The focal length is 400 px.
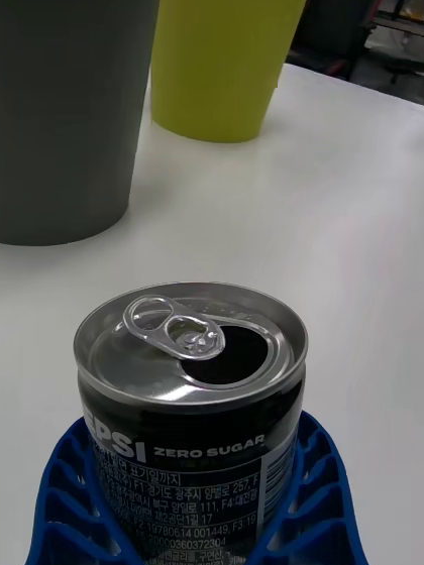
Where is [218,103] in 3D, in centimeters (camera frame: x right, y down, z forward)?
(0.8, -21.4, 47.3)

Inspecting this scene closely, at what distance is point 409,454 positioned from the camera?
227 millimetres

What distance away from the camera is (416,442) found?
0.767 ft

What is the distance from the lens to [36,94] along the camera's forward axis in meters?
0.224

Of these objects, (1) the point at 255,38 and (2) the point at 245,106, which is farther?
(2) the point at 245,106

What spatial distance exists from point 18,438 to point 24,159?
0.551ft

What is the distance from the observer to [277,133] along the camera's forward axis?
0.569 meters

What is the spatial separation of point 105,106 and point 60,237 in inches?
4.13

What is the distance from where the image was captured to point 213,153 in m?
0.484

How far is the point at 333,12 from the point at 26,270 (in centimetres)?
260.4

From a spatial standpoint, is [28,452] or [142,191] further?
[142,191]

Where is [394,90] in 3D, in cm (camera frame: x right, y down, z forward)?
(175.6, -185.5, 385.6)

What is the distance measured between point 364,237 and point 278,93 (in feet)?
1.459

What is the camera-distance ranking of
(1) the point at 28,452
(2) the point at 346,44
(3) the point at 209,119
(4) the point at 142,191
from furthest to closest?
(2) the point at 346,44 → (3) the point at 209,119 → (4) the point at 142,191 → (1) the point at 28,452

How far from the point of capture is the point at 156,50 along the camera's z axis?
458 mm

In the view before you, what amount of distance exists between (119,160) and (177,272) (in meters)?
0.096

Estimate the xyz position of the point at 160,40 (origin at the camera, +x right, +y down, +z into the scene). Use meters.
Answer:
(-0.059, -0.274, 0.446)

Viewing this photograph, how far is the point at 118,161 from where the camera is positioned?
299 millimetres

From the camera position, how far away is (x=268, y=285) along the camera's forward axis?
0.316 metres

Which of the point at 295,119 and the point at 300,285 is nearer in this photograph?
the point at 300,285

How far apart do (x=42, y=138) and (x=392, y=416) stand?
27.6 cm

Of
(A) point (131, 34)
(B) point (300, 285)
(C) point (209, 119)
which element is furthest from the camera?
(C) point (209, 119)

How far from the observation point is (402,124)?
70.6cm
